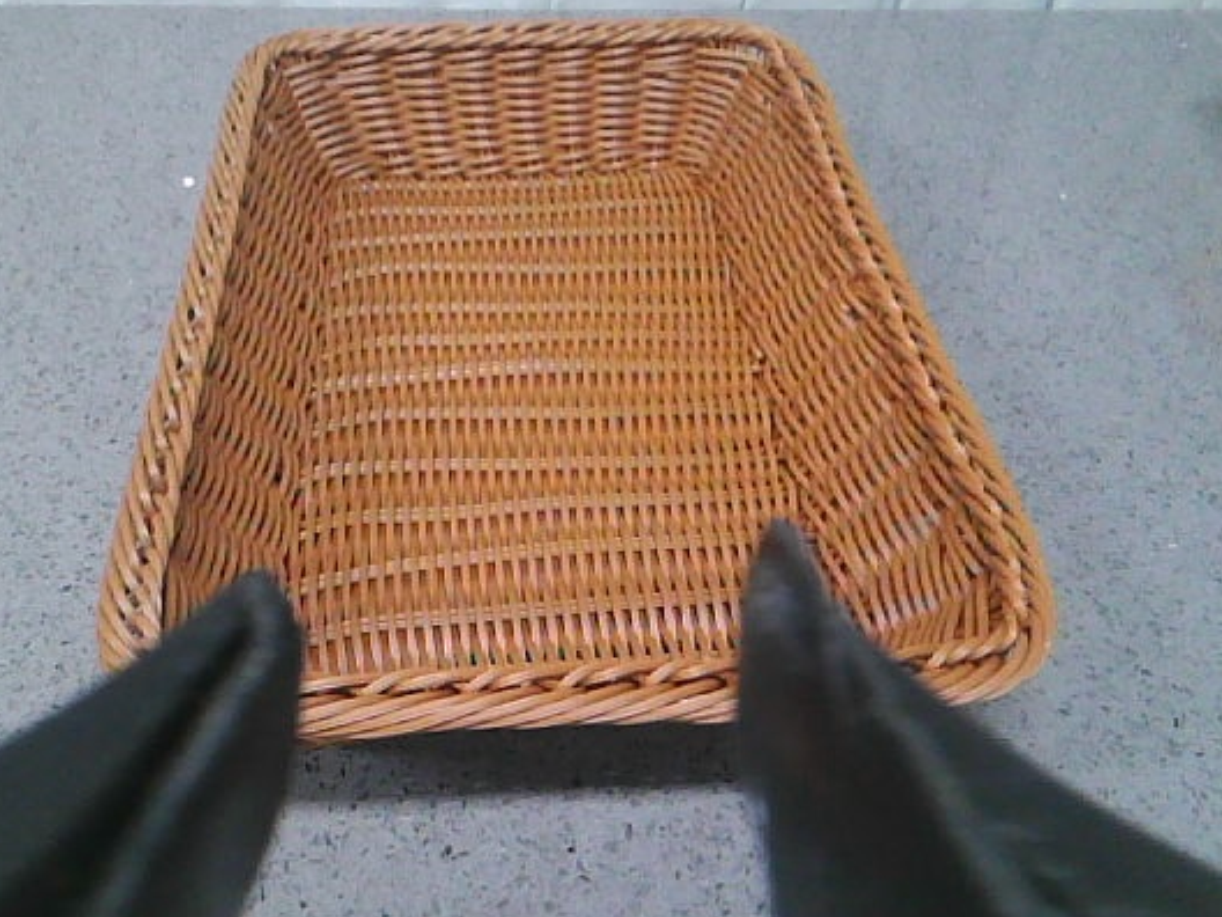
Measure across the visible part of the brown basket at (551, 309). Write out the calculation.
Real size ≈ 24.2 cm
Opposite edges: (151, 393), (944, 354)
Size in pixels = √((944 - 151)² + (393 - 354)²) = 794 px
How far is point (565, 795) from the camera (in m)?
0.319
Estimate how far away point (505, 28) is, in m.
0.504
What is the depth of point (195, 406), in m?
0.335
